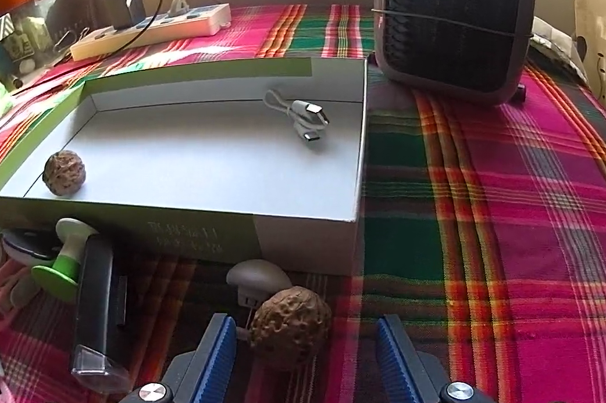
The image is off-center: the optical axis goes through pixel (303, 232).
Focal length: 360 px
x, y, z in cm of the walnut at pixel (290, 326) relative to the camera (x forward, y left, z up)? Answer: (11.1, 0.4, -3.0)
